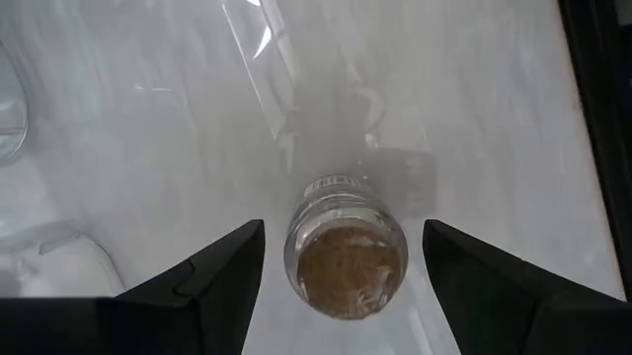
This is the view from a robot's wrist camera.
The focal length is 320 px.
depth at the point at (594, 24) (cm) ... 14
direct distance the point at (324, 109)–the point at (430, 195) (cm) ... 6
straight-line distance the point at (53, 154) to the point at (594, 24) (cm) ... 25
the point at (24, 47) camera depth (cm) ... 14
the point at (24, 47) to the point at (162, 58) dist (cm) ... 6
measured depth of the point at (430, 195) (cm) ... 15
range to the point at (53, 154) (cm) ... 14
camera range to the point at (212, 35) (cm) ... 14
